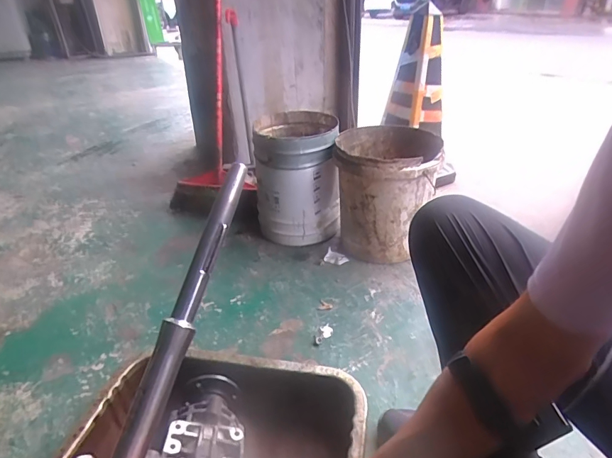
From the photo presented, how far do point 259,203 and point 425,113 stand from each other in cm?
86.1

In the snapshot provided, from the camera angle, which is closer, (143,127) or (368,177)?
(368,177)

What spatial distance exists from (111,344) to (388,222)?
0.724 m

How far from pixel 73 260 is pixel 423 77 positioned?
1.412m

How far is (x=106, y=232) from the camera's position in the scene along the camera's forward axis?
1329 mm

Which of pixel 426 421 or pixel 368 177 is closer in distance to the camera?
pixel 426 421

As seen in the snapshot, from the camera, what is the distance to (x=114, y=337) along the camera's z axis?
3.059 ft

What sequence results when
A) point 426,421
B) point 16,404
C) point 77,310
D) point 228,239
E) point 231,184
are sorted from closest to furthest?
point 231,184 → point 426,421 → point 16,404 → point 77,310 → point 228,239

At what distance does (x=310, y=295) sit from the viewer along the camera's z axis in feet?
3.455

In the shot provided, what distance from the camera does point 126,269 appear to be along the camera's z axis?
1.138 m

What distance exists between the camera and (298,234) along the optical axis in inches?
48.05

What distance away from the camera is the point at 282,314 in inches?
39.12

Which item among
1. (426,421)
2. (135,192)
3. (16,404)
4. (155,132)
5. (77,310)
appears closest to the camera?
(426,421)

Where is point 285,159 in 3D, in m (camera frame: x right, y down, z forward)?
(-0.053, -0.184, 1.081)

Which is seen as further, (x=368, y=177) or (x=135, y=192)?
(x=135, y=192)

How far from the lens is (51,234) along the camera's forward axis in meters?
1.316

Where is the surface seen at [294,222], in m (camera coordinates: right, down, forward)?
(-0.032, -0.020, 1.202)

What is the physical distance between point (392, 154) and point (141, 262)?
0.804 metres

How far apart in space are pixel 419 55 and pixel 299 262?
102.8cm

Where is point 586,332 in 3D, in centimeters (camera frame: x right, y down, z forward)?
(22.1, 8.1, 32.4)

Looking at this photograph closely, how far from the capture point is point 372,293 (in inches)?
41.54

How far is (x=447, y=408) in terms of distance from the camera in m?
0.377

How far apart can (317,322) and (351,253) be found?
1.010 feet
